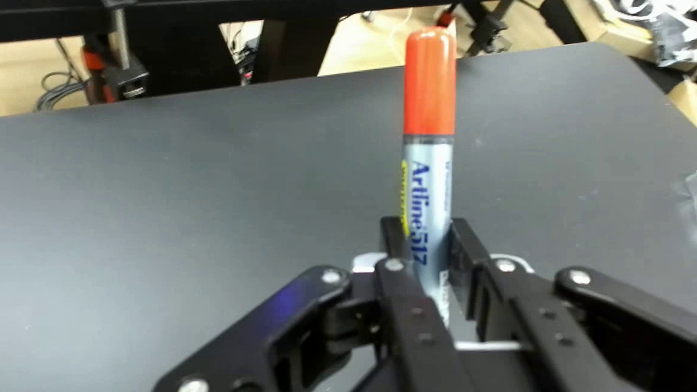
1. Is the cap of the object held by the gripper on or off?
on
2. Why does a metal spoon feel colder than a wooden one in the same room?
Metal conducts heat away from your hand faster than wood does.
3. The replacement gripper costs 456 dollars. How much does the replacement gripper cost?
456 dollars
4. What is the distance between the camera and point (316,97)?
42.7 cm
5. Compute the depth of point (342,60) in camera coordinates.
164.0 cm
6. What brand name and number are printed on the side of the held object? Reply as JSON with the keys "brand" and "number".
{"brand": "Artline", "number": "517"}
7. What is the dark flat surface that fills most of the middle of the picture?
a black tabletop
8. Which one is closer to the lens, point (320,377) or the marker at (428,177), in this image?
point (320,377)
